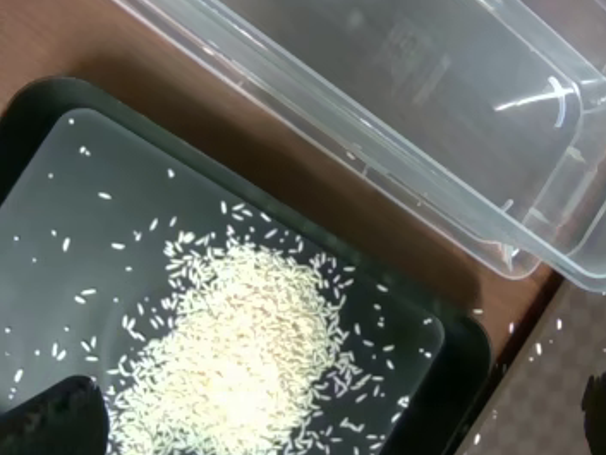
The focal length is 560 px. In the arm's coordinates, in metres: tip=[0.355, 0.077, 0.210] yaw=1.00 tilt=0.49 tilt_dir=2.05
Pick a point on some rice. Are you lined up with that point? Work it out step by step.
Rice: at (242, 352)
Where the gripper would land: (235, 255)
Gap right in the image ≈ 0.005 m
Gap up in the image ≈ -0.054 m
Image right, in the arm's axes = (cos(yaw), sin(yaw)) = (cos(1.00), sin(1.00)) = (0.540, 0.841)
Image up, in the arm's axes = (-sin(yaw), cos(yaw)) = (-0.841, 0.540)
Move = gap right * image right + gap up * image up = 0.005 * (0.540, 0.841) + (-0.054) * (-0.841, 0.540) = (0.048, -0.025) m
Target = tip + move = (0.355, 0.077) + (0.048, -0.025) = (0.403, 0.052) m
Distance to move = sqrt(0.048^2 + (-0.025)^2) = 0.054 m
Lined up (within 0.02 m)? 0.054 >= 0.02, so no
